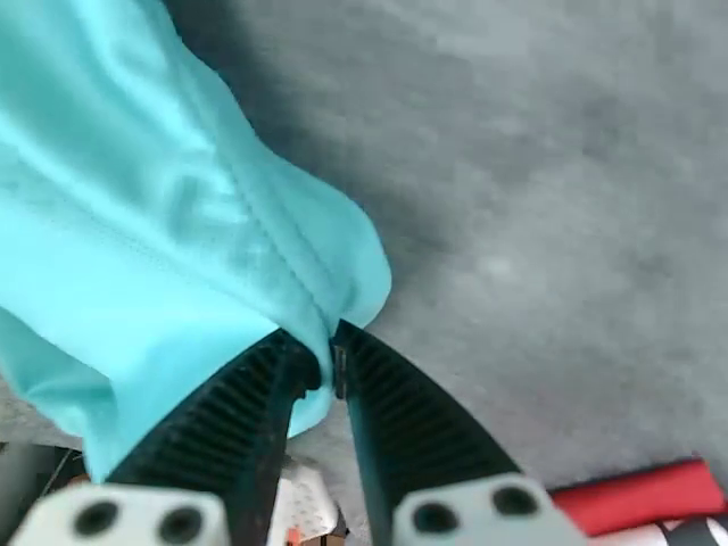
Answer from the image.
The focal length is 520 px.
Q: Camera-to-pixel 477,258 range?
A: 18.2 centimetres
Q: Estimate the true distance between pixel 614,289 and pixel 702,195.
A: 4.2 centimetres
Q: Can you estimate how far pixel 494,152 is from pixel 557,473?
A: 18.0 centimetres
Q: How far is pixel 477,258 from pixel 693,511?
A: 17.9 centimetres
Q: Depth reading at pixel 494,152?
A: 15.7 centimetres
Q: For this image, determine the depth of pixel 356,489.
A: 28.3 centimetres
